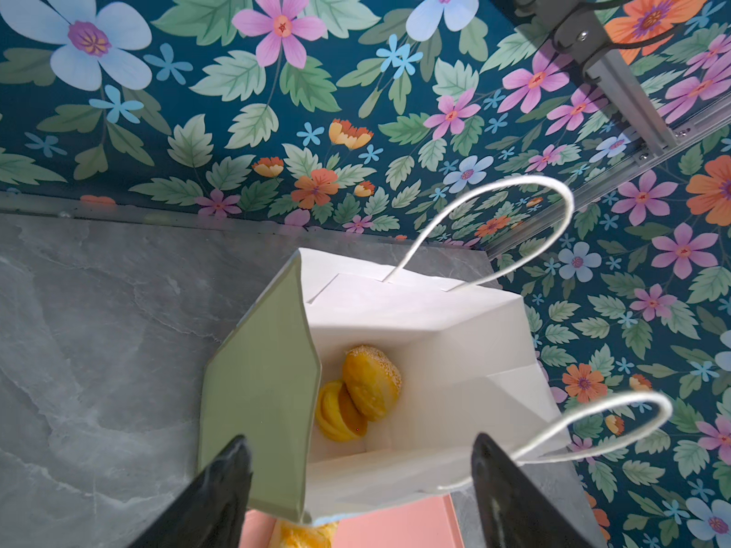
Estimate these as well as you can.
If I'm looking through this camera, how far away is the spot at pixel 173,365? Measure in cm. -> around 33.1 cm
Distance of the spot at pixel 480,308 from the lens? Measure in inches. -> around 11.1 in
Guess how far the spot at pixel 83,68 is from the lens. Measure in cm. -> around 25.3 cm
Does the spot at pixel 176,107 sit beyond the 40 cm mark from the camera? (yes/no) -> no
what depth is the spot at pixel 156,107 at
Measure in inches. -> around 11.7 in
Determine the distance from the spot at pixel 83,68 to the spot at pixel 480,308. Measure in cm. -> around 39.0 cm
